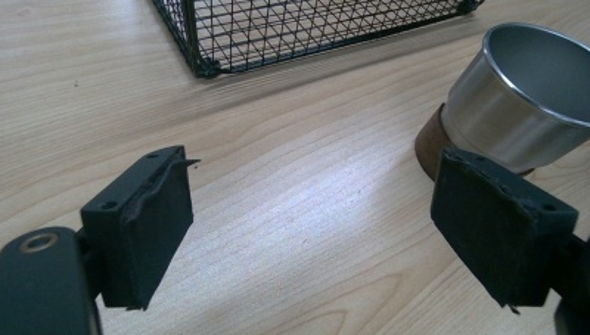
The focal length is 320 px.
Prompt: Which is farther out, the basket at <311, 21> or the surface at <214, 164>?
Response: the basket at <311, 21>

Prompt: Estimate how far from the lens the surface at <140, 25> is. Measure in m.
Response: 0.256 metres

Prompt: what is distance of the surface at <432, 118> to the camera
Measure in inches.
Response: 8.5 inches

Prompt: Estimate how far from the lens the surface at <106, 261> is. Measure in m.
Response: 0.068 metres

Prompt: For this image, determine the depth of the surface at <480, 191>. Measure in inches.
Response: 2.8 inches

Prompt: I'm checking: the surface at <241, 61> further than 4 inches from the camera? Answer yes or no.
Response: yes

